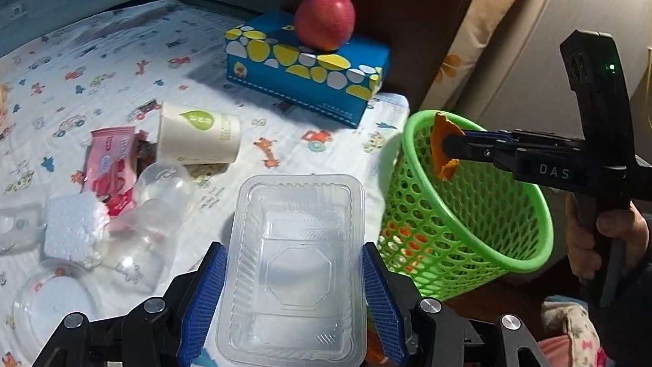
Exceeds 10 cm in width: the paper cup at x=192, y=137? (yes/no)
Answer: No
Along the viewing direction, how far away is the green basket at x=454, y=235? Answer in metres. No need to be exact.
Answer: 0.27 m
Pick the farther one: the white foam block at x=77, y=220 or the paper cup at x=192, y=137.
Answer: The paper cup
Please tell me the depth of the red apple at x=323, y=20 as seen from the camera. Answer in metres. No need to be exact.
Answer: 0.32 m
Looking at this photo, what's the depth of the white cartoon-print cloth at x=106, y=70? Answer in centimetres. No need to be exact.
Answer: 40 cm
